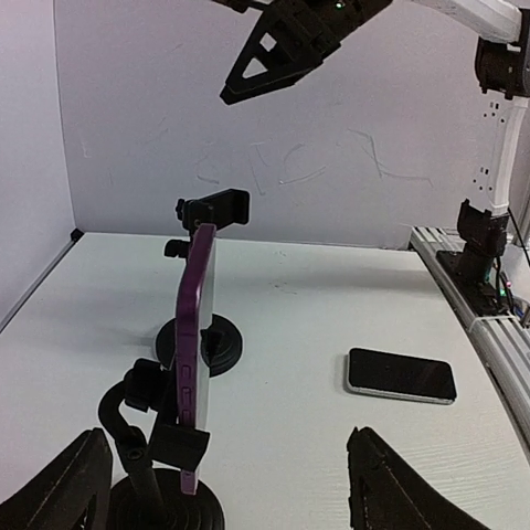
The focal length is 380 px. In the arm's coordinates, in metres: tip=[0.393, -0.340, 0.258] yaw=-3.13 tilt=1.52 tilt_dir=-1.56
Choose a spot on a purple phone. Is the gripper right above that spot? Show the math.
Purple phone: pixel (194, 303)
Going straight down, the gripper lands: below the picture
Gap right in the picture ≈ -0.010 m
Gap up in the picture ≈ 0.046 m
Picture right, in the arm's axes = (cos(yaw), sin(yaw)) = (cos(-3.13), sin(-3.13)) = (-1.000, -0.012)
Picture up, in the arm's axes = (-sin(yaw), cos(yaw)) = (0.012, -1.000)
Move = gap right × picture right + gap up × picture up = -0.010 × (-1.000, -0.012) + 0.046 × (0.012, -1.000) = (0.011, -0.046) m
New position = tip + move = (0.393, -0.340) + (0.011, -0.046) = (0.404, -0.386) m
Distance to move = √(0.011² + (-0.046)²) = 0.047 m
Lined up (within 0.02 m)? 0.047 ≥ 0.02, so no
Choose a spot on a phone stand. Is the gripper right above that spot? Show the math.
Phone stand: pixel (223, 209)
Going straight down, the gripper lands: below the picture
Gap right in the picture ≈ -0.005 m
Gap up in the picture ≈ 0.282 m
Picture right, in the arm's axes = (cos(yaw), sin(yaw)) = (cos(-3.13), sin(-3.13)) = (-1.000, -0.012)
Picture up, in the arm's axes = (-sin(yaw), cos(yaw)) = (0.012, -1.000)
Move = gap right × picture right + gap up × picture up = -0.005 × (-1.000, -0.012) + 0.282 × (0.012, -1.000) = (0.008, -0.282) m
New position = tip + move = (0.393, -0.340) + (0.008, -0.282) = (0.401, -0.622) m
Distance to move = √(0.008² + (-0.282)²) = 0.282 m
Lined up (within 0.02 m)? 0.282 ≥ 0.02, so no
